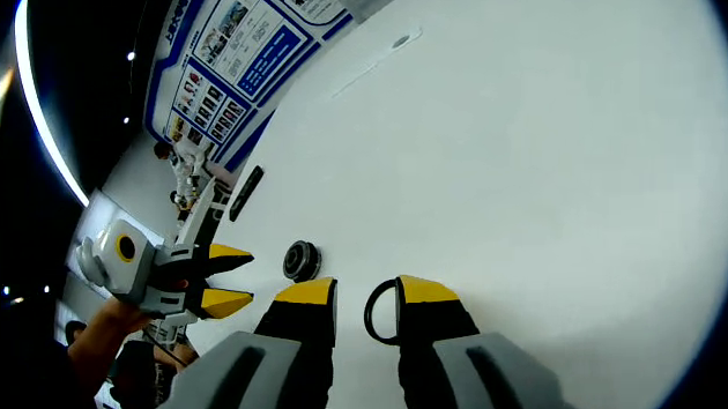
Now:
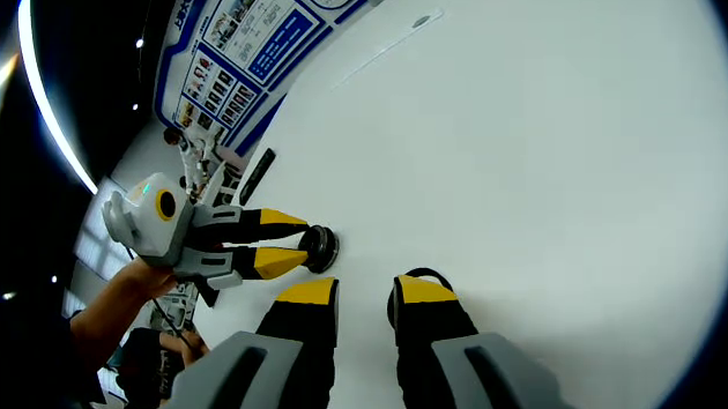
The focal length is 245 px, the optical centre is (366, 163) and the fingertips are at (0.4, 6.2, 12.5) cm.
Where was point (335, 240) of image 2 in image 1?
[318, 254]
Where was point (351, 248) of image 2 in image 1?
[334, 262]
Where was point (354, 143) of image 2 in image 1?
[337, 161]
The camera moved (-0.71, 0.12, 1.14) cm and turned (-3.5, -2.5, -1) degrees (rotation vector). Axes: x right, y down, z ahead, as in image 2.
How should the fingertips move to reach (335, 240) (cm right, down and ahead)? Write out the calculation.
In image 1: (318, 254)
Lens distortion: small
With the camera's turn undone = (318, 254) rotated by (3.5, 2.5, 1) degrees = (328, 236)
Parallax in x = 328 - 335 = -7 px, too small to triangulate
Depth by eye ~ 21.2 cm
Right of the camera ~ -2.8 cm
Down from the camera ~ 6.9 cm
Offset = (right, down, depth) - fingertips = (-2.8, 6.9, 21.2) - (0.4, 6.2, 12.5) = (-3.2, 0.7, 8.7) cm
Is that point where the fingertips would close? no
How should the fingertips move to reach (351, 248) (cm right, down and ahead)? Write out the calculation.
In image 1: (334, 262)
Lens distortion: small
With the camera's turn undone = (334, 262) rotated by (3.5, 2.5, 1) degrees = (344, 244)
Parallax in x = 344 - 351 = -7 px, too small to triangulate
Depth by eye ~ 19.7 cm
Right of the camera ~ -1.2 cm
Down from the camera ~ 7.2 cm
Offset = (right, down, depth) - fingertips = (-1.2, 7.2, 19.7) - (0.4, 6.2, 12.5) = (-1.6, 1.0, 7.2) cm
Is that point where the fingertips would close? no
